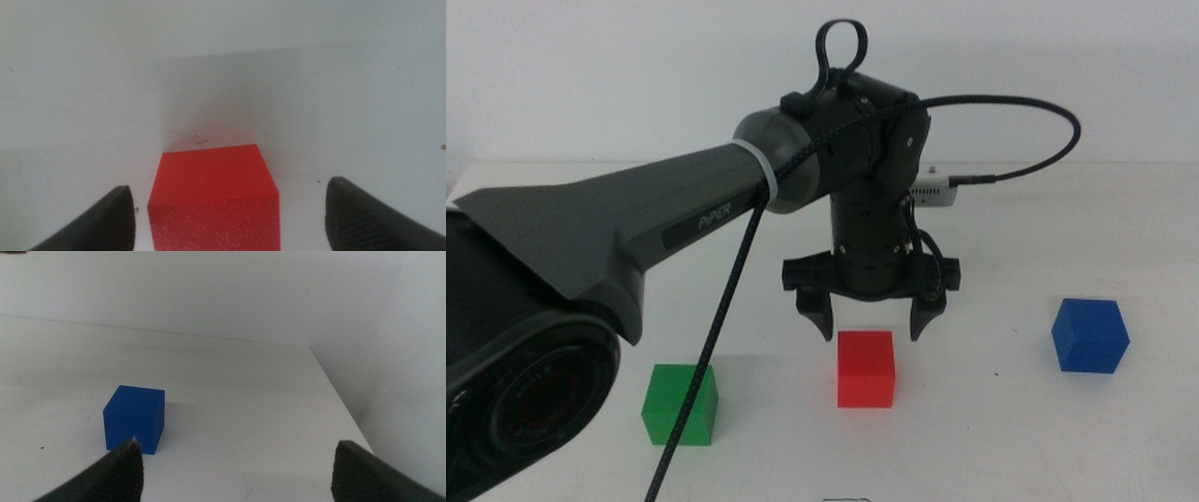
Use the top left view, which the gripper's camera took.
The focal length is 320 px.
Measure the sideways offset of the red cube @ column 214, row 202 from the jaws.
0.7 centimetres to the left
